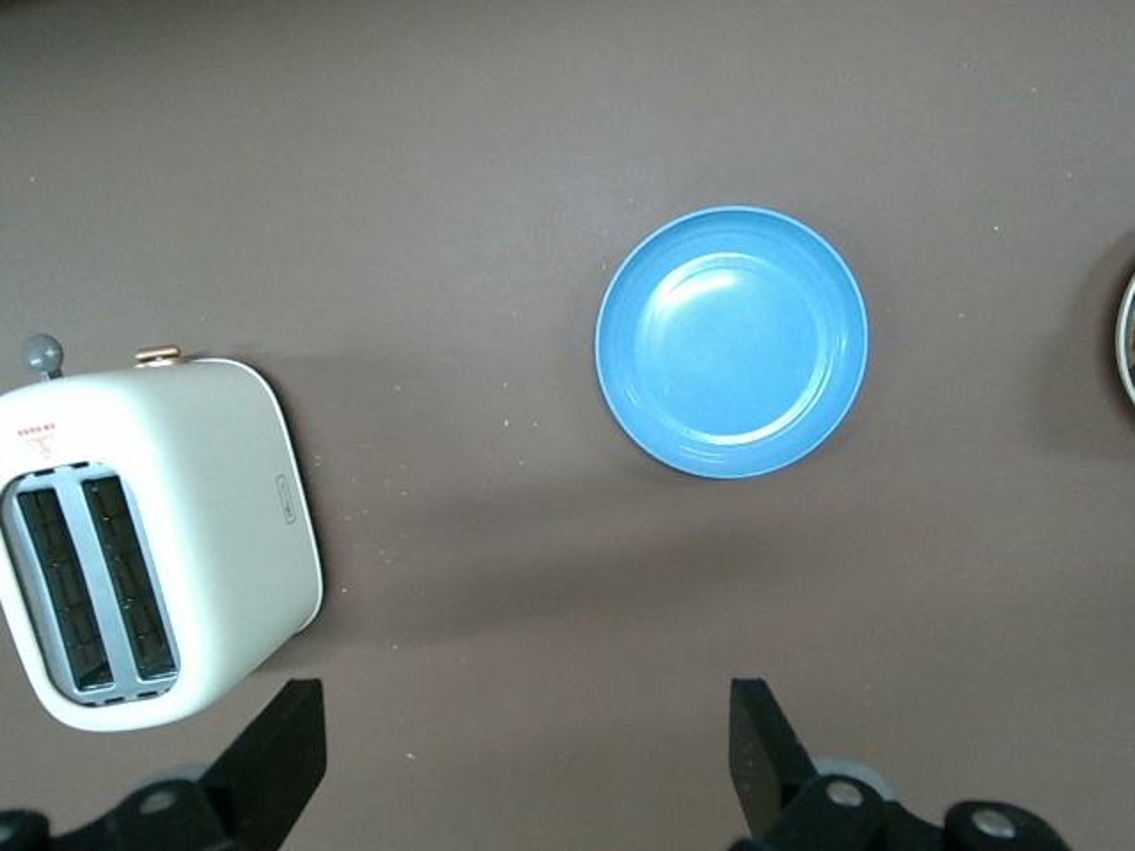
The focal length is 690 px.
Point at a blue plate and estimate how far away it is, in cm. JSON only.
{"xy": [731, 335], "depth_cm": 51.9}
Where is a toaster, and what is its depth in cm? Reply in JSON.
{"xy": [160, 554], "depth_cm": 40.2}
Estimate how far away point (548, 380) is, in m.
0.538
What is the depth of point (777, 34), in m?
0.494
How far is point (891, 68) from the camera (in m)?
0.492
